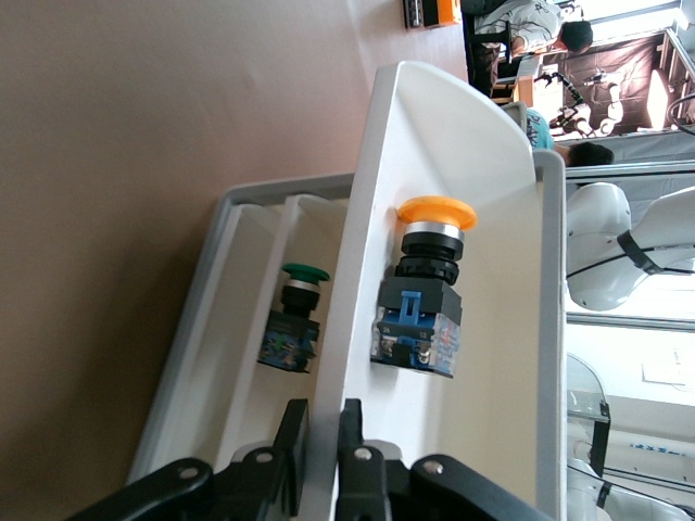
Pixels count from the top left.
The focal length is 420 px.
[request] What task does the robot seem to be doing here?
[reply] Handling bins of push-button parts
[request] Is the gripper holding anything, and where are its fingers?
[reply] No clear grip; fingers straddle a bin wall
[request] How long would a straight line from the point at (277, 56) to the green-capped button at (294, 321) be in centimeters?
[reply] 31.4
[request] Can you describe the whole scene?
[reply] The view looks sideways at light-coloured bins on a brownish surface, with an orange-capped push button in one and a green-capped one in another. Black gripper fingers reach in from the bottom edge. People and white robot arms are visible in the background on the right.
